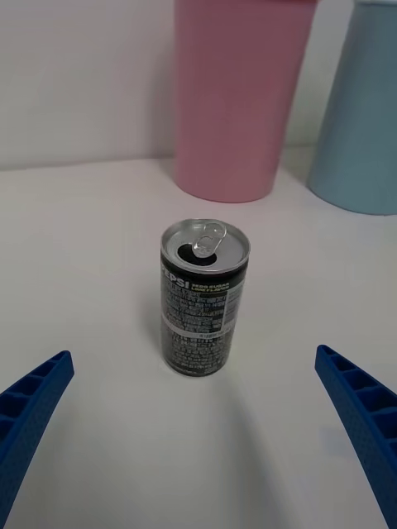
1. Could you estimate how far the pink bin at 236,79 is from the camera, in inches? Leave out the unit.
13.7
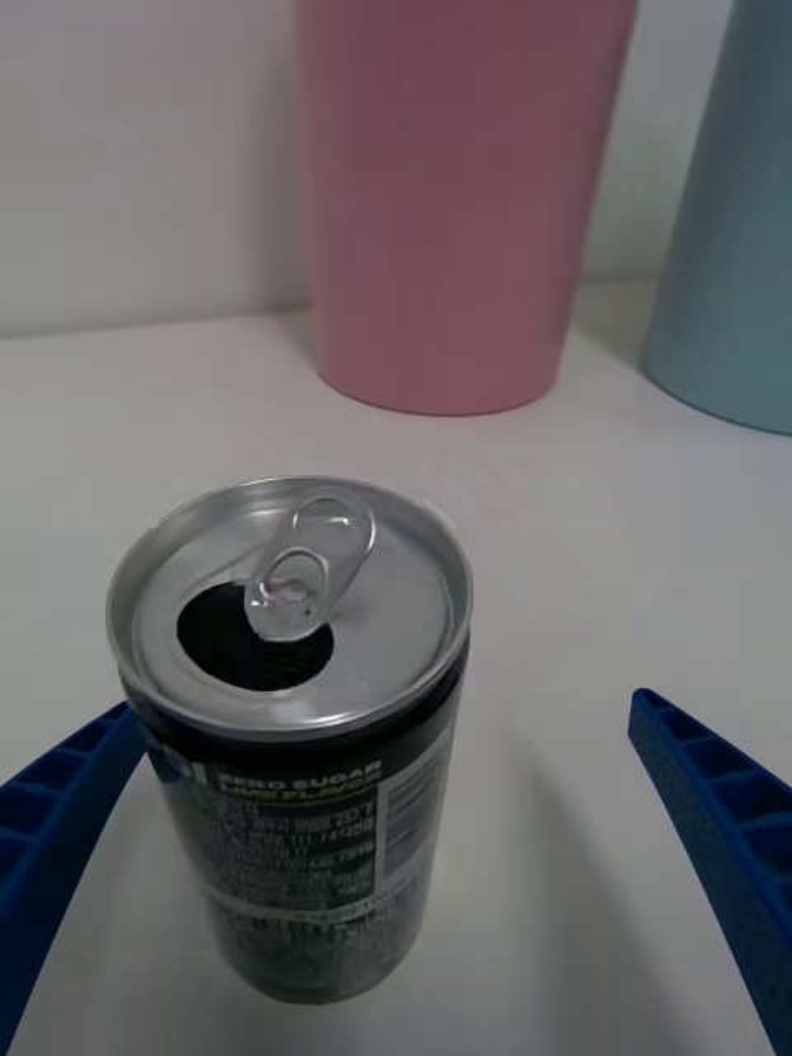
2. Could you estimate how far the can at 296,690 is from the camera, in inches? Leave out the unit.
3.3
